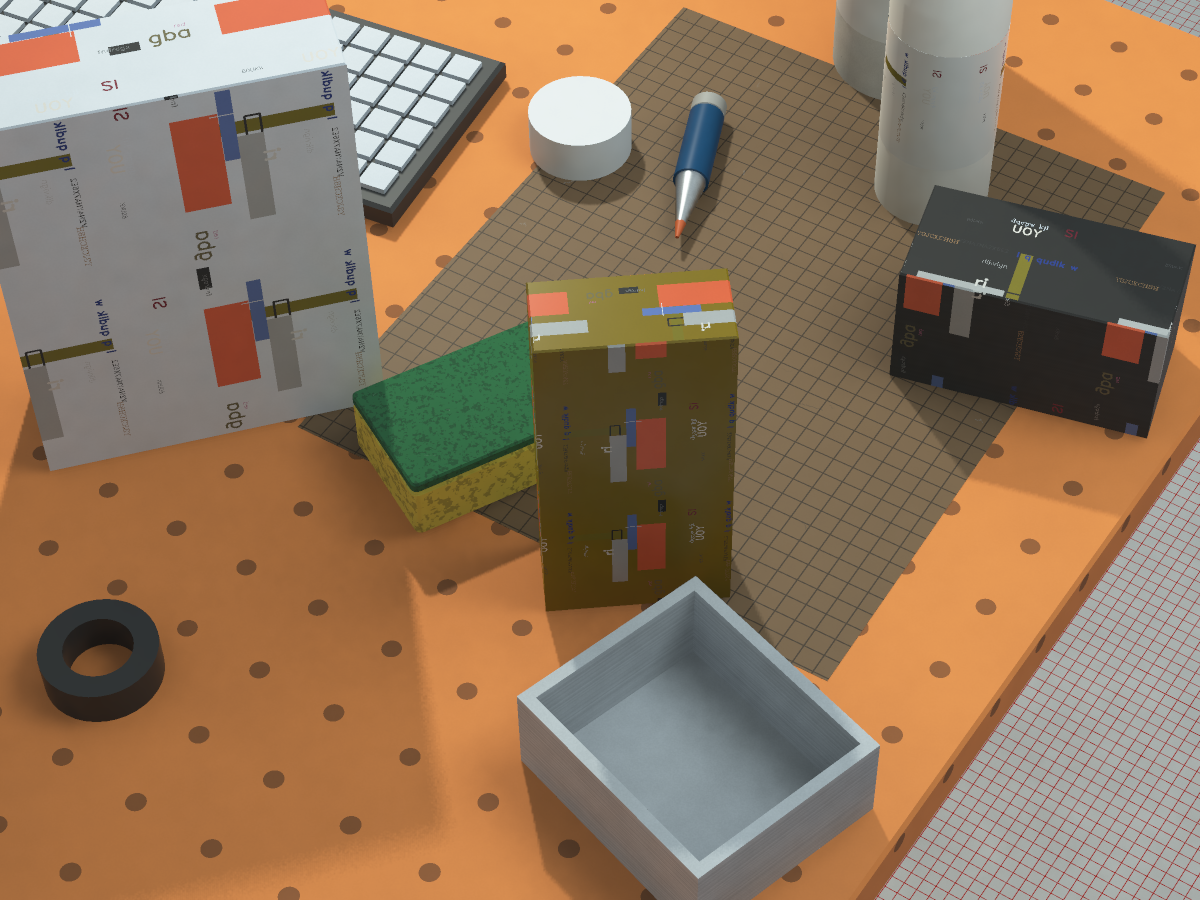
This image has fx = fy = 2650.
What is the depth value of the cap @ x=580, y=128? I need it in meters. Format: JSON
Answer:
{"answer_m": 1.40}
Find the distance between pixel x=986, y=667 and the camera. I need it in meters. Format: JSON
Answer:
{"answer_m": 1.20}
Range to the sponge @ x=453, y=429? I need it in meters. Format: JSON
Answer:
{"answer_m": 1.24}
